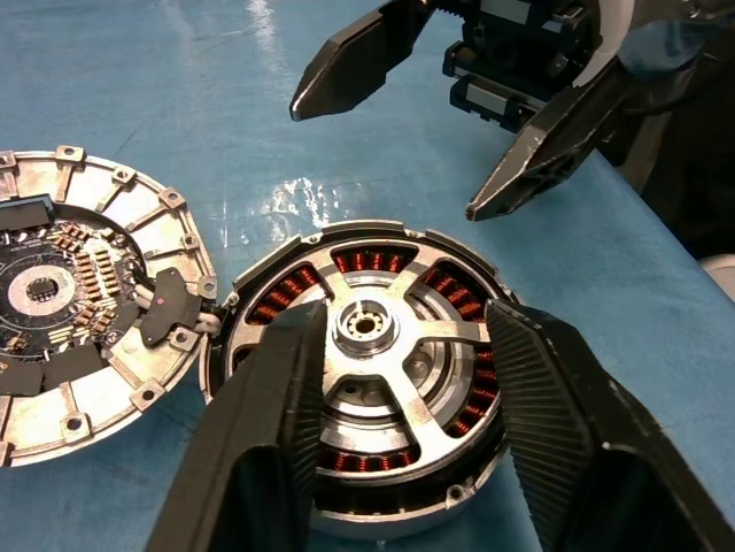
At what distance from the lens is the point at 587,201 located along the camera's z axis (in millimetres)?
216

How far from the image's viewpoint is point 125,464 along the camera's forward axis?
0.451ft

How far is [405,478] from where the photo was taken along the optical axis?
0.11m

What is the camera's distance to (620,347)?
0.17m

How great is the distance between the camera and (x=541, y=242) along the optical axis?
0.20 m

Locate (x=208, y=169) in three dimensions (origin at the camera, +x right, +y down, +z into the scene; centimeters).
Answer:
(-8.0, -5.5, 22.9)

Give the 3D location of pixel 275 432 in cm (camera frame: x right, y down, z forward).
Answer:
(-1.2, 2.1, 6.2)

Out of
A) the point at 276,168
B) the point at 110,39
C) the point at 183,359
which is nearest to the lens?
the point at 183,359

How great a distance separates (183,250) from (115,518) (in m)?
0.08

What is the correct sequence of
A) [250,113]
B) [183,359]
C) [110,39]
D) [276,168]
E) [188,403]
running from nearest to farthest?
[183,359] < [188,403] < [276,168] < [250,113] < [110,39]

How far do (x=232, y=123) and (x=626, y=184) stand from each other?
213 millimetres

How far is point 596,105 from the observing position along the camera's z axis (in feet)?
0.45

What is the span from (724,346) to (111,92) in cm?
33.8

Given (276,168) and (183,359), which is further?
(276,168)

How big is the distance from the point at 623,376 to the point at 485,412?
7.4 cm

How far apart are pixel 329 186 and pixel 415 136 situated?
62 mm

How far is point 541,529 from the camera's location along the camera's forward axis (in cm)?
7.8

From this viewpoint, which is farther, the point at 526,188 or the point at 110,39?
the point at 110,39

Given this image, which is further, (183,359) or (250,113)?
(250,113)

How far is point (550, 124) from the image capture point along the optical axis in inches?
5.07

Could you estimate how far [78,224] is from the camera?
0.471 feet

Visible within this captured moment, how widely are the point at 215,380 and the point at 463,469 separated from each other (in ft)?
0.23

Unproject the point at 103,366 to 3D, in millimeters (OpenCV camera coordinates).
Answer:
(-74, 25, 126)
